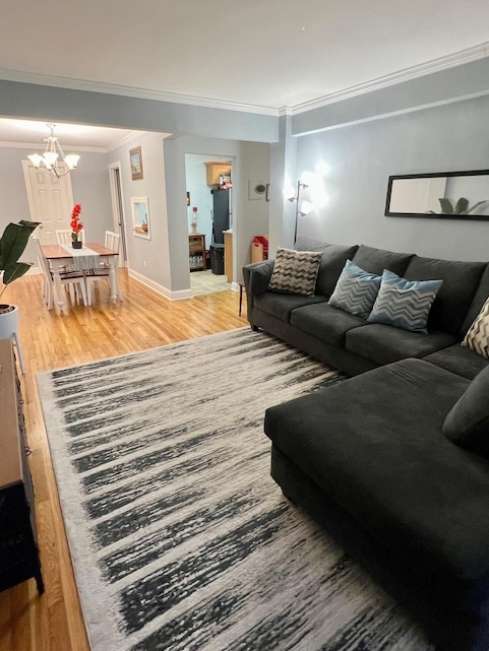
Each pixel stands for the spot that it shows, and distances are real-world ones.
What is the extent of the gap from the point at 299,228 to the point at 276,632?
409 centimetres

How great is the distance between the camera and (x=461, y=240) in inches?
120

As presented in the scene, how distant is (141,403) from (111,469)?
26.1 inches

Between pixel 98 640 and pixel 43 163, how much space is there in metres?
7.03

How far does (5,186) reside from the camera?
627 centimetres

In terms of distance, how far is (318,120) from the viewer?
3.80m

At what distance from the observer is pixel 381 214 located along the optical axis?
364 centimetres

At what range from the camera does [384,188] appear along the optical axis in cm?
356

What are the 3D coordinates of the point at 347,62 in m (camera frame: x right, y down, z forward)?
(0.79, -2.06, 2.71)

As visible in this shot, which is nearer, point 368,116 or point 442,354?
point 442,354

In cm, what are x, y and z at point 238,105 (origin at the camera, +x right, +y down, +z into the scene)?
(-7, -243, 380)

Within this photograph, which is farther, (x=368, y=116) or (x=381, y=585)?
(x=368, y=116)

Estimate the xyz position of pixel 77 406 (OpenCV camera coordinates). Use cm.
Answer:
(-122, 58, 259)

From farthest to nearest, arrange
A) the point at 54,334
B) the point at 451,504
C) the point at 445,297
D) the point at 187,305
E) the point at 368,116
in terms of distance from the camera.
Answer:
the point at 187,305, the point at 54,334, the point at 368,116, the point at 445,297, the point at 451,504

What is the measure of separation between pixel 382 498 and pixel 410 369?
105 cm

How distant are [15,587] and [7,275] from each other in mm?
2173

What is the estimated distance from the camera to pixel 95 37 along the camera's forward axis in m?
2.17

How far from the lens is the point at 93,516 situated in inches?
68.4

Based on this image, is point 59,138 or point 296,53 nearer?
point 296,53

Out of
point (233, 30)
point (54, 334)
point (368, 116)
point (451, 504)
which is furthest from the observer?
point (54, 334)

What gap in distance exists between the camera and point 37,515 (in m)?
1.77

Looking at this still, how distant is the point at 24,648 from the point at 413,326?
9.00 feet

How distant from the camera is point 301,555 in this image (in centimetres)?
159
